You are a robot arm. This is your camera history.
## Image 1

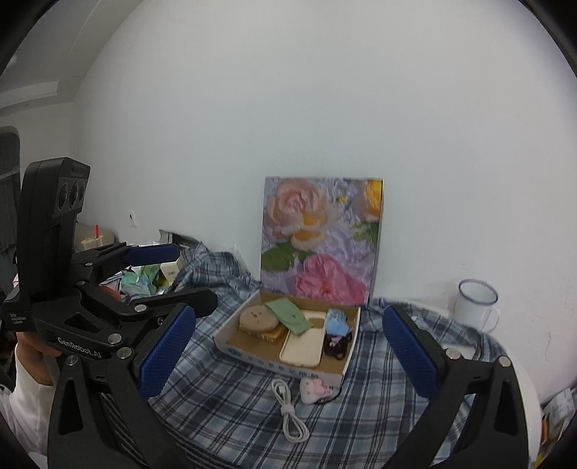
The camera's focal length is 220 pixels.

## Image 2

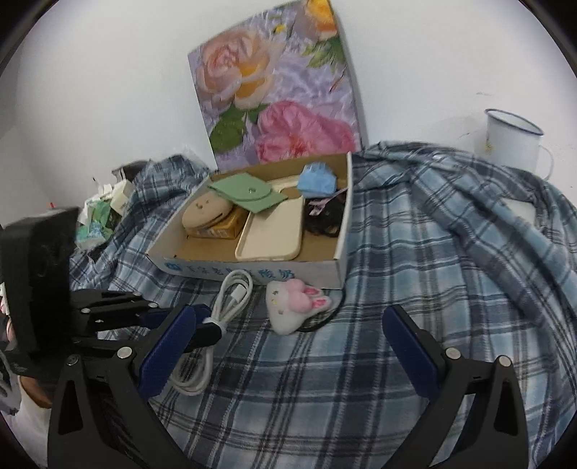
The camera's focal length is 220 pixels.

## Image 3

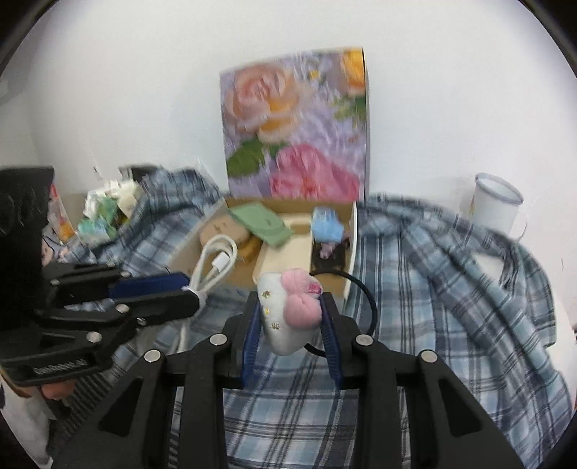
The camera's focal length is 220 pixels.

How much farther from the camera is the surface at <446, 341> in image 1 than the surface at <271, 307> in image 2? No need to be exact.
6 in

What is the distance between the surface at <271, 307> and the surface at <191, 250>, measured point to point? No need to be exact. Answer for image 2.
7 in

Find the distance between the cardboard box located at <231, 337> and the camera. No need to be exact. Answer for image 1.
16 in

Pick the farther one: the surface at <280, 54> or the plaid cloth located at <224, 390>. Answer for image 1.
the surface at <280, 54>

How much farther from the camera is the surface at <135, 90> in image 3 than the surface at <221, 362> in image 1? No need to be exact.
3 in

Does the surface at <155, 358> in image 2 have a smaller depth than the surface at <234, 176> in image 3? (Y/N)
Y

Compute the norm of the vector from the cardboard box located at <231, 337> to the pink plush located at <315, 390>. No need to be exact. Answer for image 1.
8 in

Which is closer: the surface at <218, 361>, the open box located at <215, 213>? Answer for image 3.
the surface at <218, 361>

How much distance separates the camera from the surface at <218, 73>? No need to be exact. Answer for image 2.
12 in

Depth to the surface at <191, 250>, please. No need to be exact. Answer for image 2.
11 in

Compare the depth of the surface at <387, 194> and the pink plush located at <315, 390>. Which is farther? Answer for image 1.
the surface at <387, 194>

